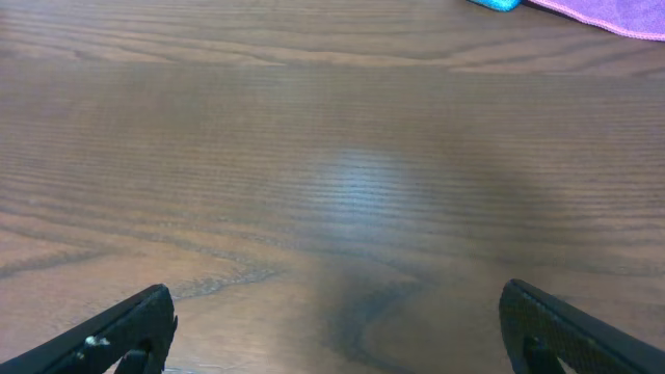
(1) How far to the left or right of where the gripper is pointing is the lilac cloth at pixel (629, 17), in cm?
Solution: 26.3 cm right
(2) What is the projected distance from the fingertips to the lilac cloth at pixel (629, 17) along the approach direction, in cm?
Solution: 26.1 cm
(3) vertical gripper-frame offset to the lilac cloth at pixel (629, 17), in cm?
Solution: 8.4 cm up
